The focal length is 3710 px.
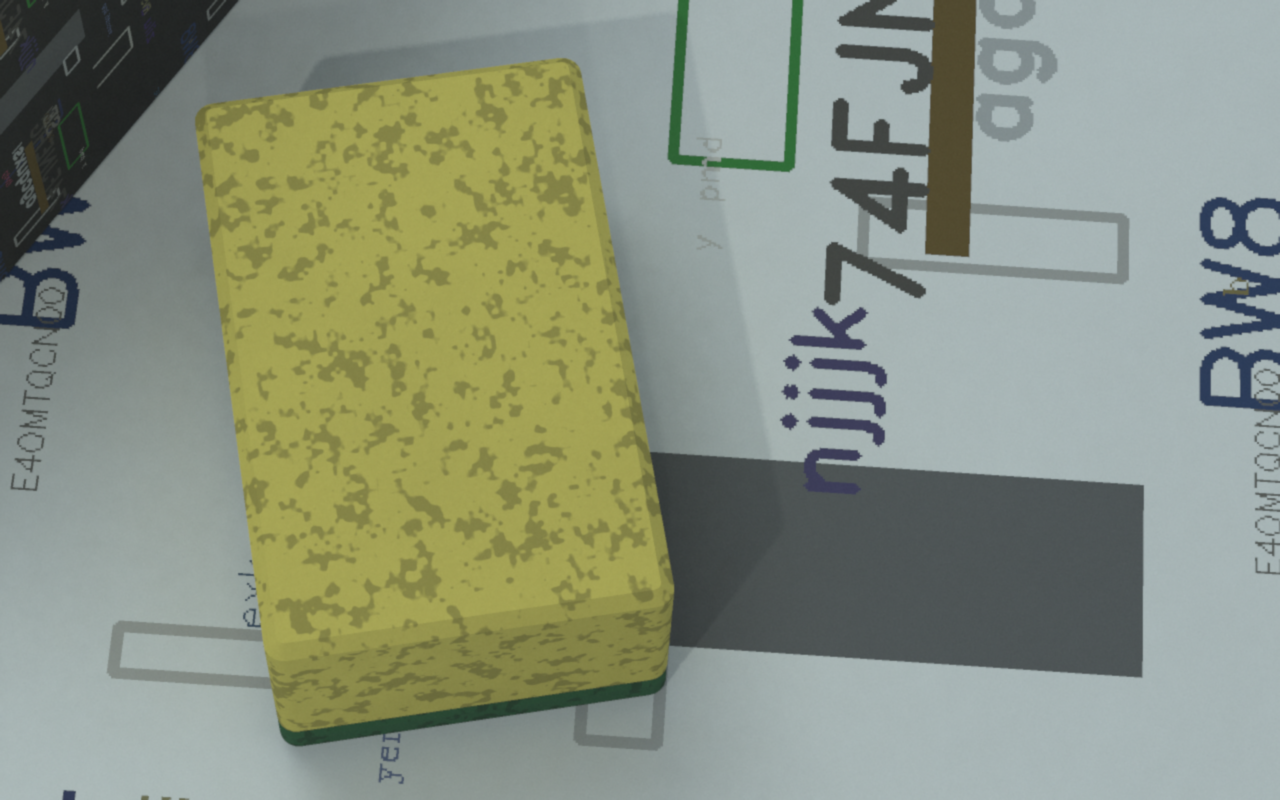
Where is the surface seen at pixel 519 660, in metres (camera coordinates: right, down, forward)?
(-0.018, 0.039, 0.553)

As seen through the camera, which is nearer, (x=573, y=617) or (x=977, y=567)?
(x=573, y=617)

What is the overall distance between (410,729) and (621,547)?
53 mm

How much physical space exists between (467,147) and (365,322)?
0.033 meters

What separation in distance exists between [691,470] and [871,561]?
3.2cm

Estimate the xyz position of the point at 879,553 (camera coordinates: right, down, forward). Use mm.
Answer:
(38, 24, 588)

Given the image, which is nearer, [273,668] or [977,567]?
[273,668]

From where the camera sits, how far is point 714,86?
62.2cm

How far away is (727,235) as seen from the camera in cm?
61.1

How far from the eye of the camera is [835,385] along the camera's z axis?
1.968ft

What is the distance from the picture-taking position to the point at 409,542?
21.37 inches

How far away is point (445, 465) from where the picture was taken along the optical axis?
1.798 ft

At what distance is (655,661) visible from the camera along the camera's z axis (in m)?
0.563

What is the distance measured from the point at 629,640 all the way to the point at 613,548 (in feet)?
0.056

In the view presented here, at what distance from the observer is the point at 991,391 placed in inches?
23.63

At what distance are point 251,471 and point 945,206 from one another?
13.4cm

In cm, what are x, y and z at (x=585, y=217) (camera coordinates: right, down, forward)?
(-0.8, -2.8, 56.6)

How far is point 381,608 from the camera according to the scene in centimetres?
53.8

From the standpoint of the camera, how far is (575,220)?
56.5 centimetres

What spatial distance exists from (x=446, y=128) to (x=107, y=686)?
10.1cm
